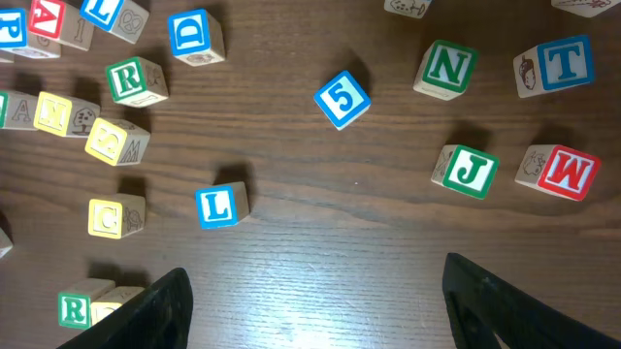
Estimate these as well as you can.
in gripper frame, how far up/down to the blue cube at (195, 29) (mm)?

up by 72 millimetres

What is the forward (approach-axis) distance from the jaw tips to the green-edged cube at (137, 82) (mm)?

~173 millimetres

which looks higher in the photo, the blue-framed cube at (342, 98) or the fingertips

the blue-framed cube at (342, 98)

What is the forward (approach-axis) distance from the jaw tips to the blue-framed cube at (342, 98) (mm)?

~149 millimetres

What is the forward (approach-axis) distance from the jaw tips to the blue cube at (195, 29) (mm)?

~179 millimetres

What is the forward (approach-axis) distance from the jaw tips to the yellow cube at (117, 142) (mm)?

~160 millimetres

